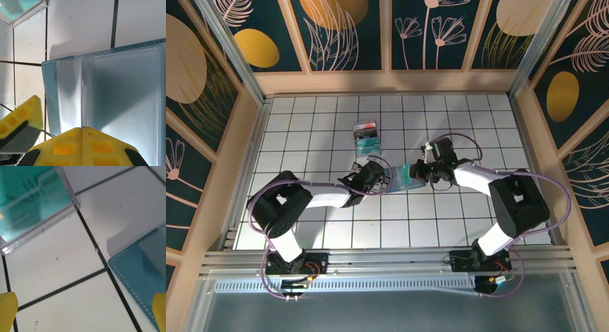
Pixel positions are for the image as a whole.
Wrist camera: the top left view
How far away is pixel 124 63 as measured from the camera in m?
0.107

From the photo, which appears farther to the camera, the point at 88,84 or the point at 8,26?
the point at 8,26

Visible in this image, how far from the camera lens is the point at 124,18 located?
116 millimetres

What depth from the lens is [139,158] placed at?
0.056 m

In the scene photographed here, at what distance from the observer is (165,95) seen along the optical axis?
92mm

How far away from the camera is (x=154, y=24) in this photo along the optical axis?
0.102 meters

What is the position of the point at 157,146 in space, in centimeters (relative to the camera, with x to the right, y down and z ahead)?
(5.4, 4.6, 9.9)

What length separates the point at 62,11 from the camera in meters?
0.161

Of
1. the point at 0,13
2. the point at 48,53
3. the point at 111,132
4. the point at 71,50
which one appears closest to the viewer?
the point at 111,132

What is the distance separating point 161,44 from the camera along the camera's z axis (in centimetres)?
9.3

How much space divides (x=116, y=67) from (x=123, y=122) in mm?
45

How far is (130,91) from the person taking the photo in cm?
10.5

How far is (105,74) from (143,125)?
49mm

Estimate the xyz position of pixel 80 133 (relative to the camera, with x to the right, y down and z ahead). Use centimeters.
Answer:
(-0.2, 2.9, 7.9)

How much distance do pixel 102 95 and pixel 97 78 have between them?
16mm

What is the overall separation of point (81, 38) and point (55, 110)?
9.2 centimetres

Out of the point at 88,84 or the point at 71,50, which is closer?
the point at 88,84

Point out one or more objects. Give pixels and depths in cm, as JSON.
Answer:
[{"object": "wallet", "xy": [123, 86], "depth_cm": 10.8}]
